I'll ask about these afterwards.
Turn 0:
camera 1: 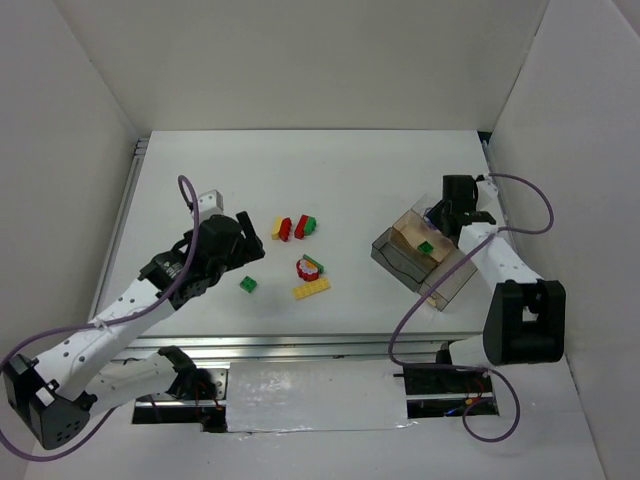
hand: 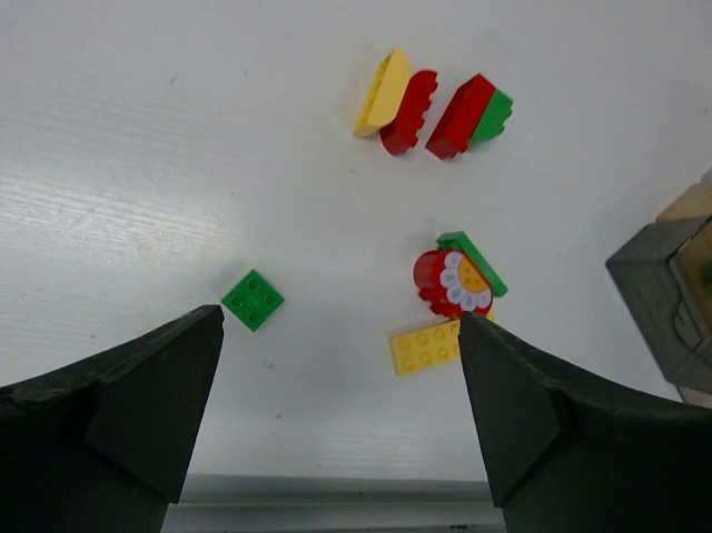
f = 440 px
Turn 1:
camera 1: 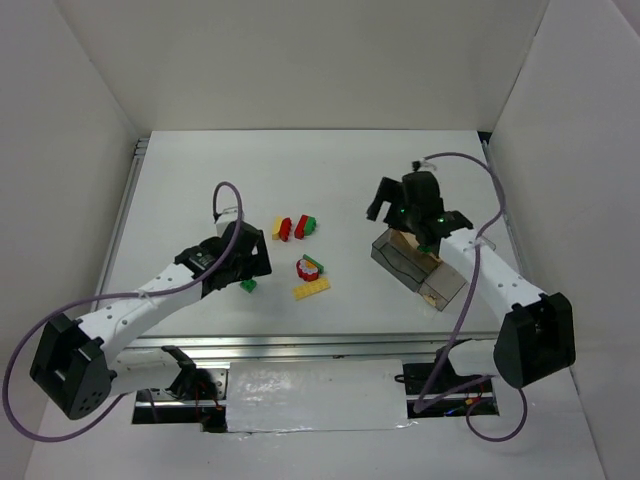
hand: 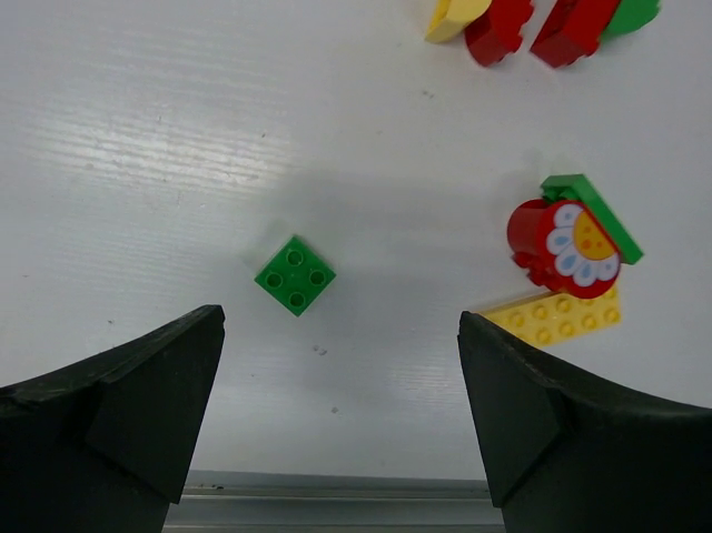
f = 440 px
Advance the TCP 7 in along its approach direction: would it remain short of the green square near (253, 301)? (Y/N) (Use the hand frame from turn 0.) N
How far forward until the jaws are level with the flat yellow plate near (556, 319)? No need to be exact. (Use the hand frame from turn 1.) approximately 3 in
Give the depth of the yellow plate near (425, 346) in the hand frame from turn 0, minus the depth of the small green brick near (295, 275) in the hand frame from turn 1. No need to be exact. 5 in
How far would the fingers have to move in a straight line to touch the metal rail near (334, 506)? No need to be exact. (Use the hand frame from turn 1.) approximately 8 in
